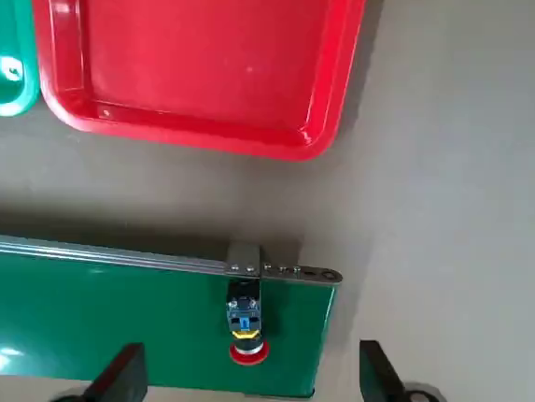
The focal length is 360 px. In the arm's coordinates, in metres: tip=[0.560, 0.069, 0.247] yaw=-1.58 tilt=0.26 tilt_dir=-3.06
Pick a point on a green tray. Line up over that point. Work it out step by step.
Green tray: at (7, 86)
Going straight down, the gripper lands at: (262, 183)
Gap right in the image ≈ -0.233 m
Gap up in the image ≈ 0.100 m
Image right, in the arm's axes = (cos(yaw), sin(yaw)) = (cos(-1.58), sin(-1.58)) = (-0.009, -1.000)
Image up, in the arm's axes = (-sin(yaw), cos(yaw)) = (1.000, -0.009)
Move = gap right · image right + gap up · image up = -0.233 · (-0.009, -1.000) + 0.100 · (1.000, -0.009) = (0.102, 0.232) m
New position = tip + move = (0.560, 0.069) + (0.102, 0.232) = (0.662, 0.301) m
Distance to move = √(0.102² + 0.232²) = 0.253 m
Lined up to begin with (within 0.02 m)? 0.253 ≥ 0.02, so no
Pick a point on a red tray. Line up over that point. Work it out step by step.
Red tray: at (225, 70)
Going straight down, the gripper lands at: (262, 183)
Gap right in the image ≈ -0.032 m
Gap up in the image ≈ 0.112 m
Image right, in the arm's axes = (cos(yaw), sin(yaw)) = (cos(-1.58), sin(-1.58)) = (-0.009, -1.000)
Image up, in the arm's axes = (-sin(yaw), cos(yaw)) = (1.000, -0.009)
Move = gap right · image right + gap up · image up = -0.032 · (-0.009, -1.000) + 0.112 · (1.000, -0.009) = (0.112, 0.031) m
New position = tip + move = (0.560, 0.069) + (0.112, 0.031) = (0.672, 0.100) m
Distance to move = √(0.112² + 0.031²) = 0.116 m
Lined up to begin with (within 0.02 m)? 0.116 ≥ 0.02, so no
